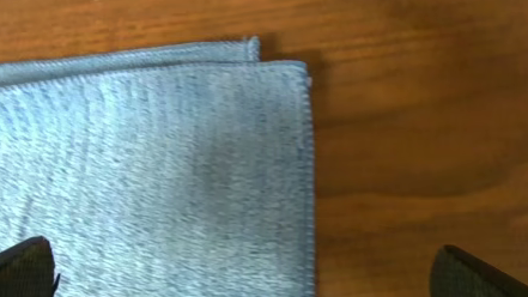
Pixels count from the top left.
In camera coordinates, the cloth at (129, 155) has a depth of 7.0 inches.
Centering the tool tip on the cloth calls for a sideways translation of 2.0 inches to the left.
